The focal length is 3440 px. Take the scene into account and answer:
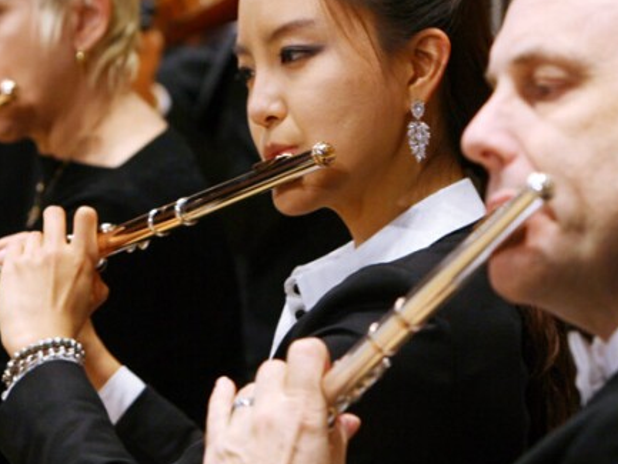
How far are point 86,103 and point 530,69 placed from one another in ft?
6.44

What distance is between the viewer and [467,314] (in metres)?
3.11

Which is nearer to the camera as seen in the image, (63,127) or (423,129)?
(423,129)

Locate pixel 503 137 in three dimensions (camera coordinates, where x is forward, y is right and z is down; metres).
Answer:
(2.57, 0.15, -0.07)

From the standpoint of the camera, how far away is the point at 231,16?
269 inches

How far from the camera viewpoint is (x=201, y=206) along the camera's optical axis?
353cm

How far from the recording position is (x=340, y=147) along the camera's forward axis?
133 inches

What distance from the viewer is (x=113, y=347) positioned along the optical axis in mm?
3982

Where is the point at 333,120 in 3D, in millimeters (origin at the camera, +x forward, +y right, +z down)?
(3401, 24, -110)

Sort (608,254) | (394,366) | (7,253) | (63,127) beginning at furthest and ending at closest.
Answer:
(63,127)
(7,253)
(394,366)
(608,254)

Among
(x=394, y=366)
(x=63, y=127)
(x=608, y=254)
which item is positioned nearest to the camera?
(x=608, y=254)

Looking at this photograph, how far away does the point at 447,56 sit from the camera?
11.3ft

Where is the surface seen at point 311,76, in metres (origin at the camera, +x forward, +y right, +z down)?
(3.42, 0.00, -0.15)

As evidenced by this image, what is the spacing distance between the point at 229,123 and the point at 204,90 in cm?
43

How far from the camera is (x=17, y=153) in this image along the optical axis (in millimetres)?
5372

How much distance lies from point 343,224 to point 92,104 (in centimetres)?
43

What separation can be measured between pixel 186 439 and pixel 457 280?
1.07 metres

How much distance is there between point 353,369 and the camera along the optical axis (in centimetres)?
261

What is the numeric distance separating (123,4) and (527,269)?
84.0 inches

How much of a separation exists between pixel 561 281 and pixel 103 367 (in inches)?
45.9

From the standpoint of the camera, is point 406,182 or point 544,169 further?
point 406,182

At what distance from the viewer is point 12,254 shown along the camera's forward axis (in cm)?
356

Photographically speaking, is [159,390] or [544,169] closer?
[544,169]
